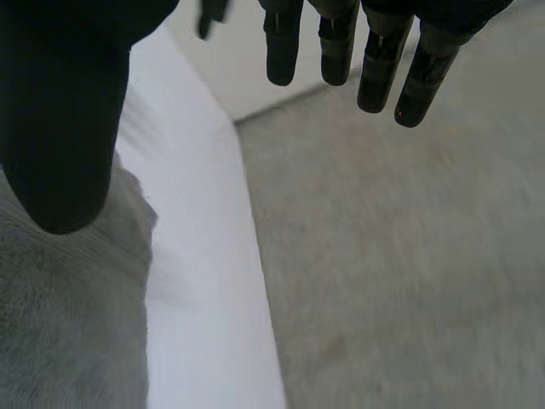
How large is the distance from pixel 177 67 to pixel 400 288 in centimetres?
58.1

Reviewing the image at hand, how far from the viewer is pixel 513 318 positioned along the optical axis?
497 mm

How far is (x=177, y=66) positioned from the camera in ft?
2.136

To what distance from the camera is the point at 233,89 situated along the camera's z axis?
80.9cm

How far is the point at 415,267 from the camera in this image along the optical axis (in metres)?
0.579

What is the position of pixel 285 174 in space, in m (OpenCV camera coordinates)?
(0.037, -0.063, 0.775)

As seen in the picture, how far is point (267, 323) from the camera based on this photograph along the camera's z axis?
612 mm

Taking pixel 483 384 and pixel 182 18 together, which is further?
pixel 182 18

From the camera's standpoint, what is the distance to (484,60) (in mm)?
714

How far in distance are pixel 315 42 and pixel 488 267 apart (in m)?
0.570

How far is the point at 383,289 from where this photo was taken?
58.3 centimetres

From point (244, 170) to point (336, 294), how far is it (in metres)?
0.371

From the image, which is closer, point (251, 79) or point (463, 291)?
point (463, 291)

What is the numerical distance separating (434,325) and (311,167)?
39.5 centimetres

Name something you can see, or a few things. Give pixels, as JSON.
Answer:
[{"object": "towel", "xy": [69, 323]}]

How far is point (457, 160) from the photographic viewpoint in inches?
25.15

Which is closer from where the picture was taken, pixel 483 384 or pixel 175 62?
pixel 483 384

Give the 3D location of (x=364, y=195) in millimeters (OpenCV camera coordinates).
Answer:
(193, -13, 678)
